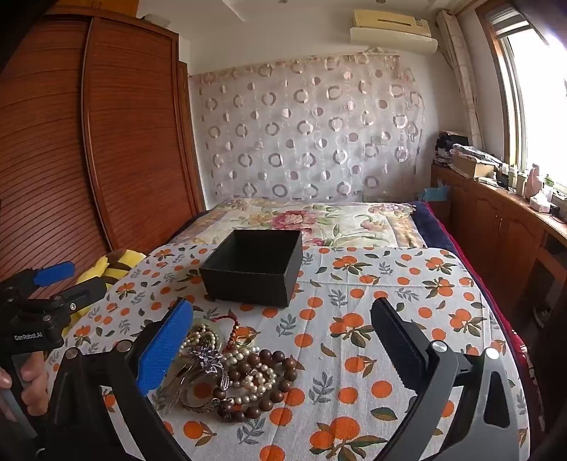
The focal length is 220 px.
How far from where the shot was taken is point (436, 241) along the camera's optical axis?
0.865m

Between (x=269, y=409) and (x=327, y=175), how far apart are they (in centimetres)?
210.5

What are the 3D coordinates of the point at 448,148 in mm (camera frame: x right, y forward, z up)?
(1517, 1439, 830)

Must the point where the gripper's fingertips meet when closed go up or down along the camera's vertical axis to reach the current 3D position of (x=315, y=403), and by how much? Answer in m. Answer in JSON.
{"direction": "down", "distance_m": 0.118}

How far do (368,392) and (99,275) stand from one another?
0.703 meters

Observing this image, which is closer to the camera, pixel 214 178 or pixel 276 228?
pixel 276 228

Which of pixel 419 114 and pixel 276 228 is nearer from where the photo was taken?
pixel 276 228

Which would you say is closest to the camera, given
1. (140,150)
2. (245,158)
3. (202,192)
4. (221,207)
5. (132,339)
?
(132,339)

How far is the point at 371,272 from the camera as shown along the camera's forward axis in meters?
0.330

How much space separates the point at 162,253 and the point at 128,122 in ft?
2.747

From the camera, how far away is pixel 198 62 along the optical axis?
1.696 m

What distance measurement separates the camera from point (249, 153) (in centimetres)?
210.3

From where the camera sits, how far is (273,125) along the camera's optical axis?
193.0cm

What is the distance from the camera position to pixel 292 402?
0.165 m

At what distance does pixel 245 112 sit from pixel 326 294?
2.146 metres

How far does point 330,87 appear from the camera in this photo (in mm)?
1645

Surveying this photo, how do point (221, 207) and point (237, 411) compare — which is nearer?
point (237, 411)

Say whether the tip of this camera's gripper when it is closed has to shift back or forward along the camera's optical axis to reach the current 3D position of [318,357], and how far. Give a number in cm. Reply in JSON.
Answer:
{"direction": "forward", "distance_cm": 8.1}

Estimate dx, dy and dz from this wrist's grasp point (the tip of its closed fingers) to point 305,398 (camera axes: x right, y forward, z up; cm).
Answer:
(2.1, 3.9, -11.6)

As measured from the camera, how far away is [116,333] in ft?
0.799

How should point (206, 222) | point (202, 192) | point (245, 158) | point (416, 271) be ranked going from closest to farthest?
point (416, 271) < point (206, 222) < point (245, 158) < point (202, 192)

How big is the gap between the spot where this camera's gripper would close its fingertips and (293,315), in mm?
157

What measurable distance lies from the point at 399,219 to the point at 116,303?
4.281 ft

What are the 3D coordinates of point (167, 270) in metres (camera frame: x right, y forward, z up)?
(-0.233, 0.400, -0.064)

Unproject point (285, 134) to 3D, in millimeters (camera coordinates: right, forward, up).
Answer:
(35, 1951, 1010)

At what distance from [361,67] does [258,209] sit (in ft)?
5.481

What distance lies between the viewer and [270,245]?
38.6 cm
